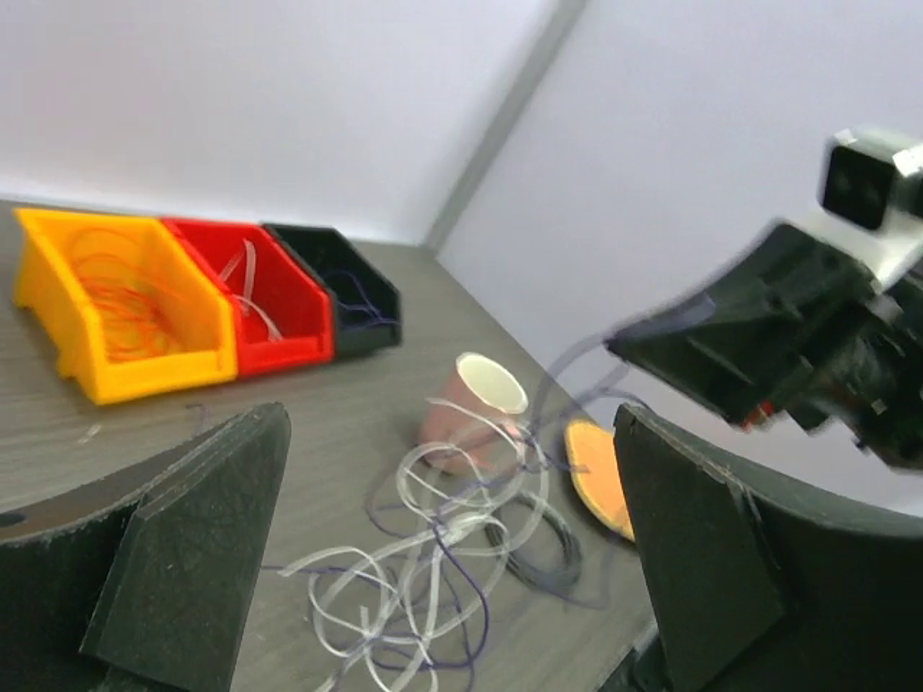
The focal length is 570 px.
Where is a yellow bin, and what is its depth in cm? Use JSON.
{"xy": [130, 248], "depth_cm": 54.1}
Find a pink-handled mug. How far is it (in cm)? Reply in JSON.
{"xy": [466, 388], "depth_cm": 54.4}
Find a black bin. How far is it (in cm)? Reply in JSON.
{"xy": [364, 296], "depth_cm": 72.4}
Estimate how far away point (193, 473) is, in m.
0.10
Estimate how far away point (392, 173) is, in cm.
96.1
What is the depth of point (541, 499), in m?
0.64
